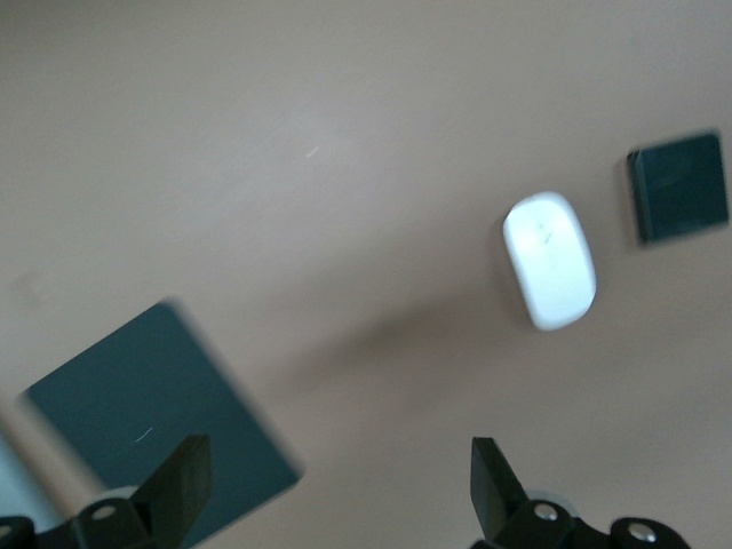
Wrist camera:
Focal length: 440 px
Tell me the along-axis distance from the gripper's tips to the white mouse at (542,231). In millimeters, please.
Answer: 209
What direction, left or right, puts the gripper in line with the white mouse at (542,231)?
Answer: right
Find how much the white mouse at (542,231) is above or below the end effector axis, per the wrist camera. In millimeters, please. Count down as positive.
Answer: -84
